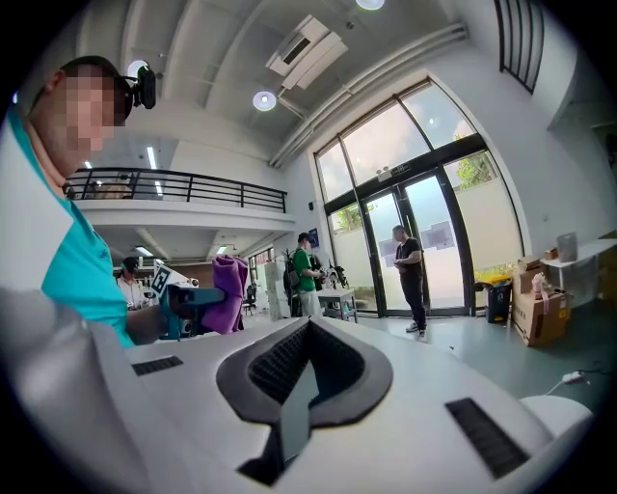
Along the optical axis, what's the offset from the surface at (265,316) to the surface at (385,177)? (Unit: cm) -160 centimetres
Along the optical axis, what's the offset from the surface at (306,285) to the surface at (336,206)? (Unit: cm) 120 centimetres
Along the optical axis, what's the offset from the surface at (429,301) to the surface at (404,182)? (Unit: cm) 29 centimetres
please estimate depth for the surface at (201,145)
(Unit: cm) 268 centimetres
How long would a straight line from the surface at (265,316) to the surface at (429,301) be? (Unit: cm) 412 centimetres
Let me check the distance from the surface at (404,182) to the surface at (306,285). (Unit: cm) 240 centimetres
